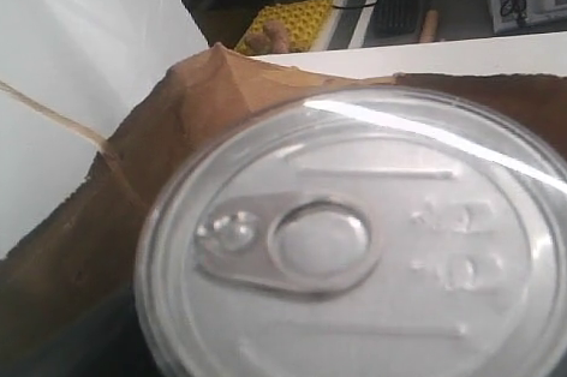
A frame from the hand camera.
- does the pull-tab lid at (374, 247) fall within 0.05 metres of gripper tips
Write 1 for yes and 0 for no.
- 1
